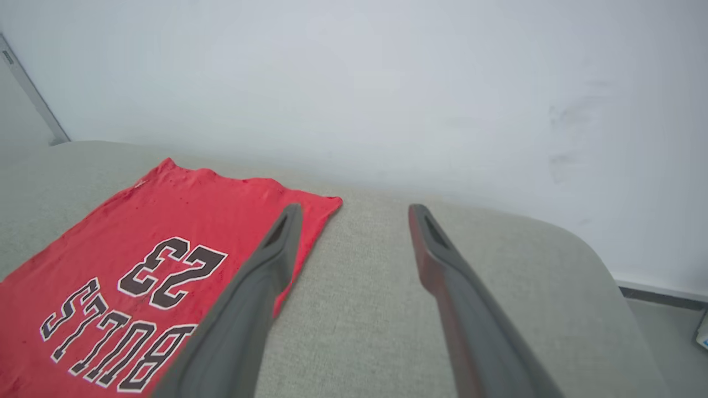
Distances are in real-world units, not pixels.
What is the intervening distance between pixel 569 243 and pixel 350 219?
32.2cm

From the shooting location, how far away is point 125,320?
26.7cm

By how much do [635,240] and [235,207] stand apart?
82.1 cm

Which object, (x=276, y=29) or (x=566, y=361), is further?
(x=276, y=29)

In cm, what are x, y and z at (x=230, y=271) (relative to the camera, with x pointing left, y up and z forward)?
(14.1, -8.7, 31.0)

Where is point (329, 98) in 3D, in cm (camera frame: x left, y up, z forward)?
(4.8, 20.6, 56.9)

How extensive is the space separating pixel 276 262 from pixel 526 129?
0.56 m

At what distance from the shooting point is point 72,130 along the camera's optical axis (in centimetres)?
88.8

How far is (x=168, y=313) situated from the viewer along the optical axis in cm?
27.3

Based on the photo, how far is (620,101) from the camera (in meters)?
0.42

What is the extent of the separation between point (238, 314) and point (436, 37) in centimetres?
51.3

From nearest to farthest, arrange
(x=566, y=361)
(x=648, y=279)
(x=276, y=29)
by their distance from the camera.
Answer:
(x=566, y=361) < (x=276, y=29) < (x=648, y=279)

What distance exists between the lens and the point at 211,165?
0.51m

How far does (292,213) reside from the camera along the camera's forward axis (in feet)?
0.33

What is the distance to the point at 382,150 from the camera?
61.1cm

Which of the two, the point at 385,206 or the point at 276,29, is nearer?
the point at 385,206

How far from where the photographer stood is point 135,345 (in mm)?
249
